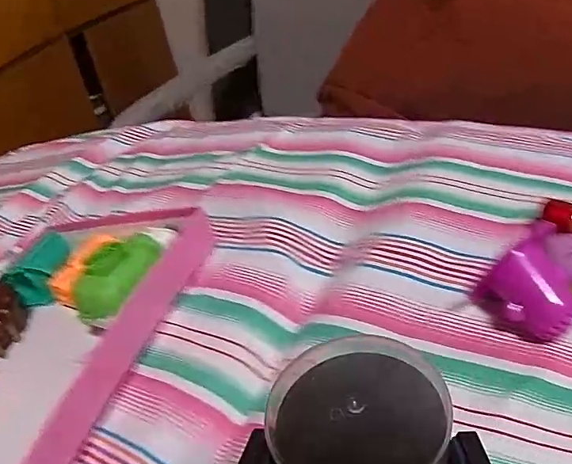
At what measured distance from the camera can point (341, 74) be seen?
0.568m

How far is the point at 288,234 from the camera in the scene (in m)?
0.319

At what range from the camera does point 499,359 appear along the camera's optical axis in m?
0.203

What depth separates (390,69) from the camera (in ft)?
1.733

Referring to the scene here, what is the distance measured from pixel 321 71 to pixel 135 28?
69.5cm

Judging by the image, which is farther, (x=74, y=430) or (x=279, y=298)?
(x=279, y=298)

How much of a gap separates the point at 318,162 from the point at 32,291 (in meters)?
0.250

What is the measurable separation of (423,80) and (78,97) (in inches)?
40.59

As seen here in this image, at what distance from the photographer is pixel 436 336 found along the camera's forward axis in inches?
8.80

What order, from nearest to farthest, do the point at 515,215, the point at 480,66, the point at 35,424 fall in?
the point at 35,424
the point at 515,215
the point at 480,66

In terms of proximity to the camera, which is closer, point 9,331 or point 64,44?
point 9,331

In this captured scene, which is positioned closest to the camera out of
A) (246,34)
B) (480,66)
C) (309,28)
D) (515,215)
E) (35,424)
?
(35,424)

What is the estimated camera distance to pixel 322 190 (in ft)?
1.186

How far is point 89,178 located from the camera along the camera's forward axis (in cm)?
50.5

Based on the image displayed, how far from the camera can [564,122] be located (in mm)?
428

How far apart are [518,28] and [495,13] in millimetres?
32

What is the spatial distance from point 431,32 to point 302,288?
14.30 inches

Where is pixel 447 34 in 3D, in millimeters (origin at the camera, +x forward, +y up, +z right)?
(484, 223, 166)

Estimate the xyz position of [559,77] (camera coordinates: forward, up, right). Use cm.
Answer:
(42.0, 16.8, 26.5)

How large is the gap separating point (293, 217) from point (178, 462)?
0.602 feet

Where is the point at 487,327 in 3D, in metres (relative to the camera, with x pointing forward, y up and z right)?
(0.221, -0.045, 0.098)

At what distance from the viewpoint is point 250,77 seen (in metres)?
1.132

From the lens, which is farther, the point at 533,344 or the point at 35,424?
the point at 35,424
